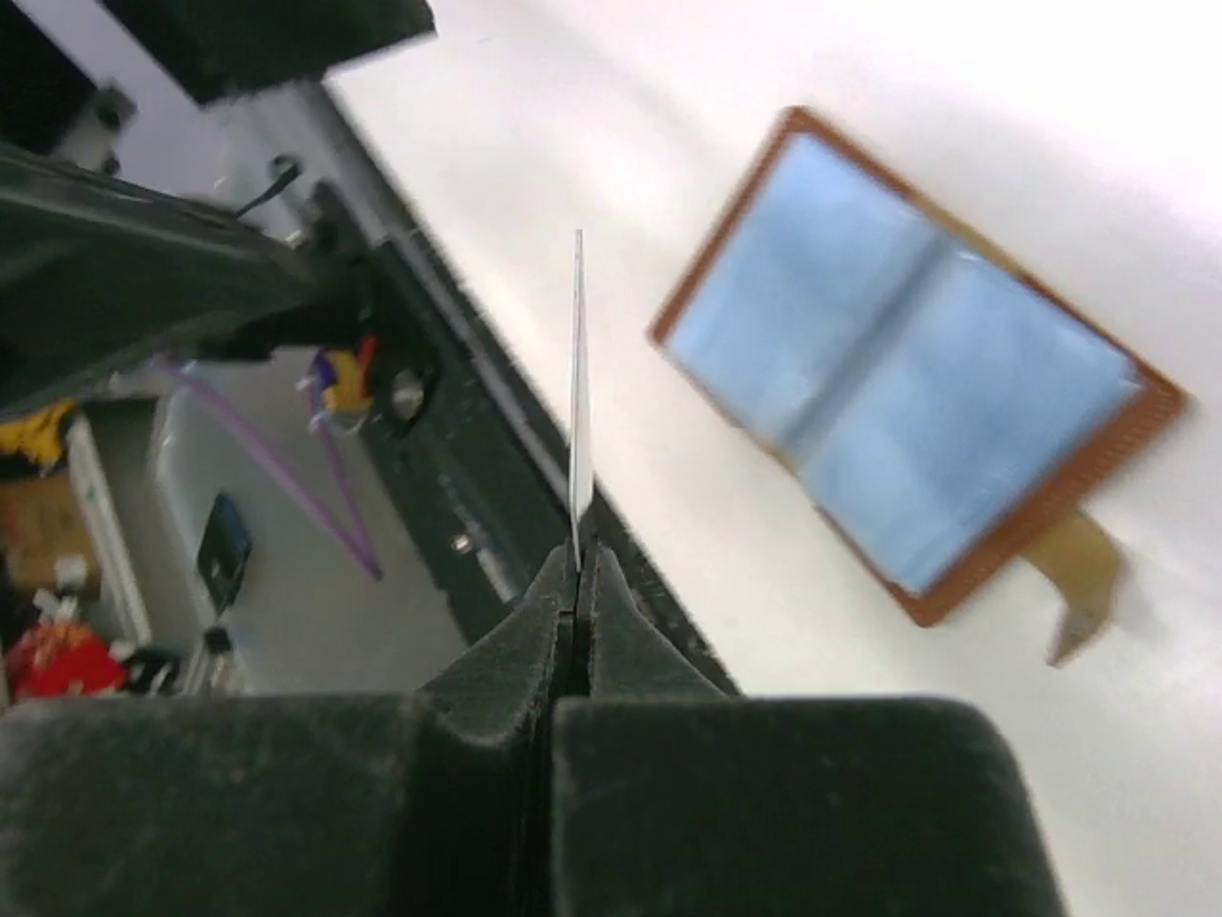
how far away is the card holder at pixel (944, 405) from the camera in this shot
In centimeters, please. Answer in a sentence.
From the viewpoint of this photo, the card holder at pixel (944, 405) is 23 cm away.

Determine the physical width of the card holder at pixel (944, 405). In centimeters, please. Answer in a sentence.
A gripper closing on the card holder at pixel (944, 405) needs an opening of about 10 cm.

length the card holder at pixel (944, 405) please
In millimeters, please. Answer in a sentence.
Physically, the card holder at pixel (944, 405) is about 152 mm in length.

